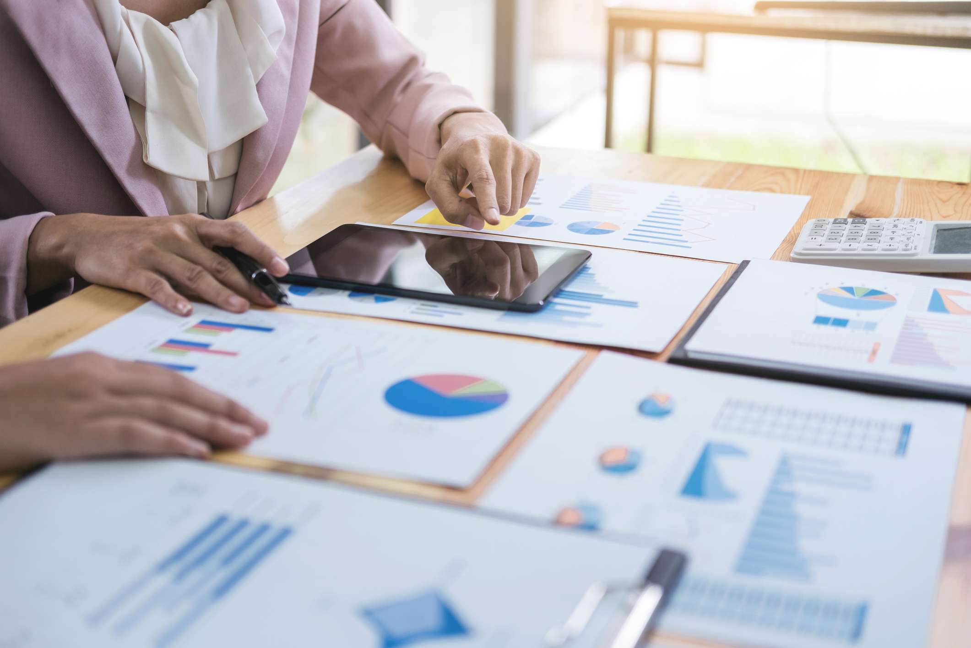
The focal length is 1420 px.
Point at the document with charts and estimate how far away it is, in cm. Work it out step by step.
Position in the image: (354, 385)
Edges: (62, 350), (528, 416)
Apparent size = √((528 - 62)² + (416 - 350)²) = 471 px
True size ≈ 26.0 cm
Distance = focal length · true size / apparent size = 1420 · 26.0 / 471 = 78.4 cm
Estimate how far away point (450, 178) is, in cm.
109.9
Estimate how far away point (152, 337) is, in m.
0.85
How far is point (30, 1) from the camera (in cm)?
97.8
